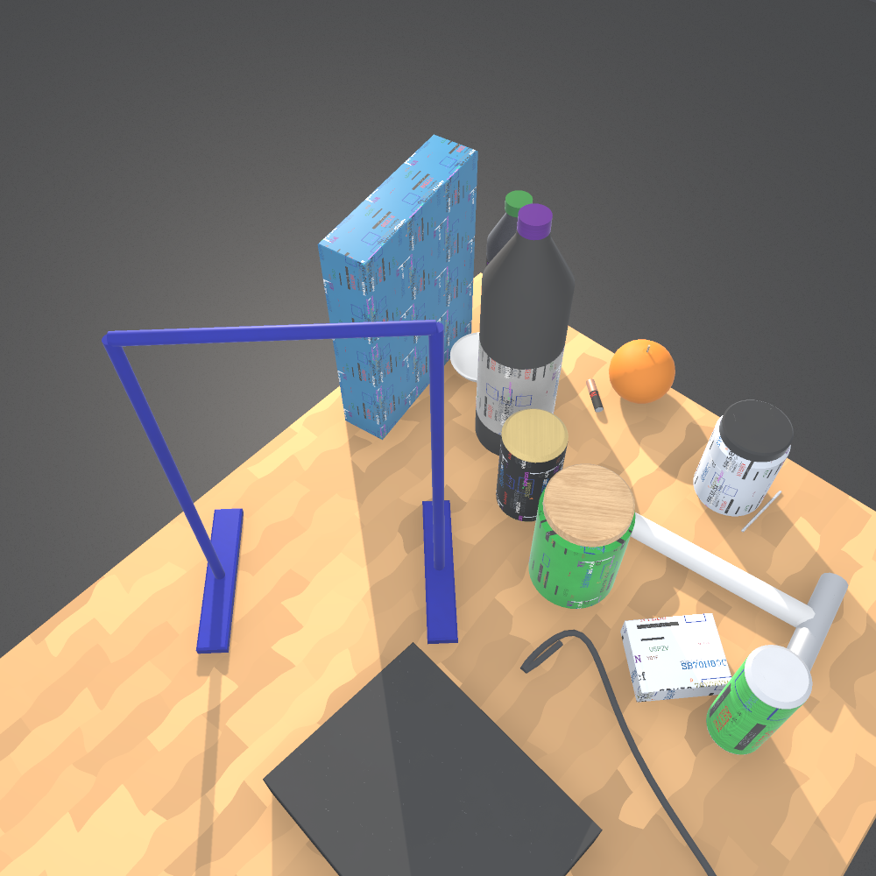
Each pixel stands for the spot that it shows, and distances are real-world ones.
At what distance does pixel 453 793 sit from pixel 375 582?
236mm

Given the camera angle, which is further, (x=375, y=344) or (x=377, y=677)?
(x=375, y=344)

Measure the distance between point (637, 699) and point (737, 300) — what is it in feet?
5.69

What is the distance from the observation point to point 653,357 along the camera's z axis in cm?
96.6

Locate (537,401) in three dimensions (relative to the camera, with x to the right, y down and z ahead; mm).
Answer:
(104, -38, 892)

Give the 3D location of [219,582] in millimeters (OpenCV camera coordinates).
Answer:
(-223, 148, 868)

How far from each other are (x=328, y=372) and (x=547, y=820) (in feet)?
5.18

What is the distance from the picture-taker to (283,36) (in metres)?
3.10

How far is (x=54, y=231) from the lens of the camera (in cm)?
248.1

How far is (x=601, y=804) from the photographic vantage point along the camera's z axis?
75.1 cm

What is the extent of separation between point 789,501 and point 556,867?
473 mm

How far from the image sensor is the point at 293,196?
2.57 meters

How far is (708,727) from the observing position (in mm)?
783

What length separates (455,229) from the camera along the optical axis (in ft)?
2.96

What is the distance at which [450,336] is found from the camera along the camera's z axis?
102.7cm

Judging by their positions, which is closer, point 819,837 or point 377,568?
point 819,837

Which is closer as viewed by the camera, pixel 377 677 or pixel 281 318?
pixel 377 677
